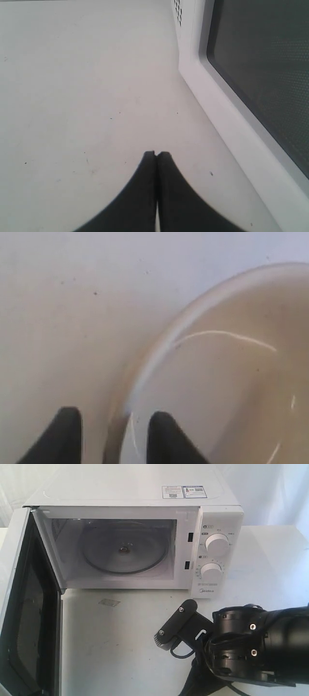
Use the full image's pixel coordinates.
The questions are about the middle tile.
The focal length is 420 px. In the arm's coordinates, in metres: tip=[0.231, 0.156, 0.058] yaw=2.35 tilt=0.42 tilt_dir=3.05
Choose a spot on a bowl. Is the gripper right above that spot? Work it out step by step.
Bowl: pixel (277, 416)
Where the gripper would land: (74, 411)
Offset right in the image ≈ 0.086 m
Offset up in the image ≈ -0.003 m
Image right, in the arm's axes = (cos(yaw), sin(yaw)) = (cos(2.35), sin(2.35)) = (-0.703, 0.711)
Image up, in the arm's axes = (-sin(yaw), cos(yaw)) = (-0.711, -0.703)
Move = offset right × image right + offset up × image up = 0.086 × (-0.703, 0.711) + (-0.003) × (-0.711, -0.703) = (-0.058, 0.063) m
Goal = tip + move = (0.231, 0.156) + (-0.058, 0.063) = (0.173, 0.219) m
Distance to move = √((-0.058)² + 0.063²) = 0.086 m
Lined up (within 0.02 m)? 0.086 ≥ 0.02, so no
